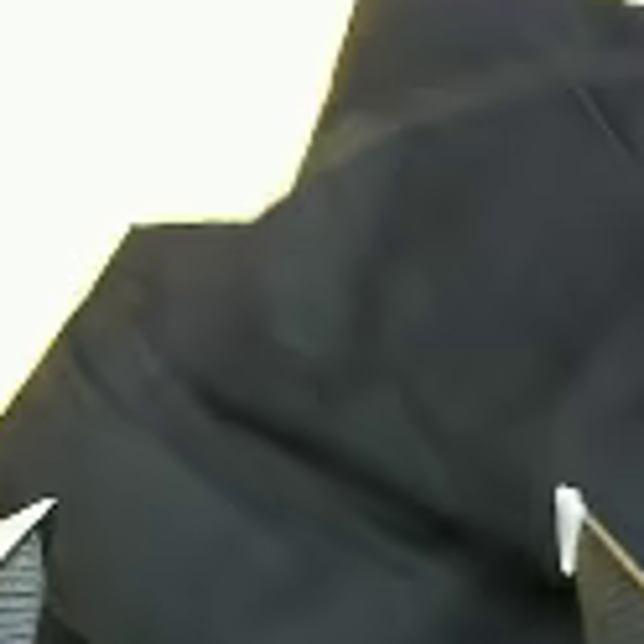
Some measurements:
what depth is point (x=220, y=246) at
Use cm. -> 39.8 cm
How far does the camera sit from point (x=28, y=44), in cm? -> 38.3 cm
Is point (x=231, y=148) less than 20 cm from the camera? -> no
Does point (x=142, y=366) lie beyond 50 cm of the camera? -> no
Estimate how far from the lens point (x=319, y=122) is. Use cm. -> 43.3 cm
